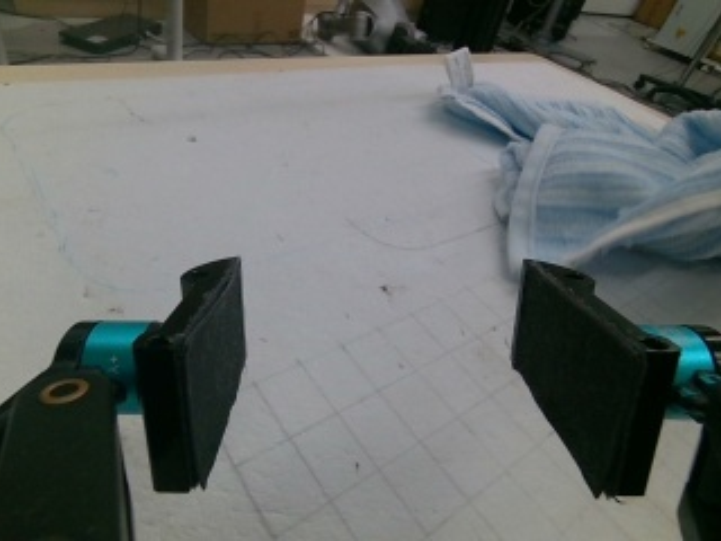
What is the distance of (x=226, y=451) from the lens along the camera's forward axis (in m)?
0.15

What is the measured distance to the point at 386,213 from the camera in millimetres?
279

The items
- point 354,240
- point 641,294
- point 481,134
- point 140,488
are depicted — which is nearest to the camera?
point 140,488

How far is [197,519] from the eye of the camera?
0.14 metres

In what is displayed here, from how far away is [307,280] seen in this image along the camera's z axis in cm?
22.1

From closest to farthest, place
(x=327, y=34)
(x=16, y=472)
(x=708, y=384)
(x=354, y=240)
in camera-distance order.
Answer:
(x=16, y=472) → (x=708, y=384) → (x=354, y=240) → (x=327, y=34)

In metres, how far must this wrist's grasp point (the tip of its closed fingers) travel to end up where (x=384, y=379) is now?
0.08

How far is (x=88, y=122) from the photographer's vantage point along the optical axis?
0.911 feet

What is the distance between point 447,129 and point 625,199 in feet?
0.53

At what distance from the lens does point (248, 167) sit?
281 mm

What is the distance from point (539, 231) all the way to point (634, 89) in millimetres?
3619

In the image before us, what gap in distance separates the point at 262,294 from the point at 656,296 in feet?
0.72

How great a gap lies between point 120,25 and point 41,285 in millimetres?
2249

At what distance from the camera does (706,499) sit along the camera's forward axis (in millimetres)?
67

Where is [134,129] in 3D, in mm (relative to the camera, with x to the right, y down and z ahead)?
(-135, -84, 284)

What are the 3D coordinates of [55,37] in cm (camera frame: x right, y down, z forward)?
(-121.6, -92.9, 186.6)

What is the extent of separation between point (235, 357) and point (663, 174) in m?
0.28

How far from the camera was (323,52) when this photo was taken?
238.6 cm

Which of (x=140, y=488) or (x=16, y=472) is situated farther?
(x=140, y=488)

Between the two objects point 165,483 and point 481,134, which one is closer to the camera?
point 165,483

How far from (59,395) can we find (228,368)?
0.099 feet

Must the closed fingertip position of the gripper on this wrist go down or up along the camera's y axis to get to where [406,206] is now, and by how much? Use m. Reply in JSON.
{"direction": "up", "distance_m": 0.045}

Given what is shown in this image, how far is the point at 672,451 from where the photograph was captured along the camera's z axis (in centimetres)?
19.7

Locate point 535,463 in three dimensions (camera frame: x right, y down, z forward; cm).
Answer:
(6.2, 6.9, 17.7)

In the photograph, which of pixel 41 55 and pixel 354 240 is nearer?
pixel 354 240

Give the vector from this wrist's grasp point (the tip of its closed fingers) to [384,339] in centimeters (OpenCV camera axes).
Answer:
(0.6, 2.1, 9.1)

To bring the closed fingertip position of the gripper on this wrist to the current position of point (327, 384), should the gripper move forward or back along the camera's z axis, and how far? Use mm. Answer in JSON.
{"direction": "forward", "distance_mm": 67}
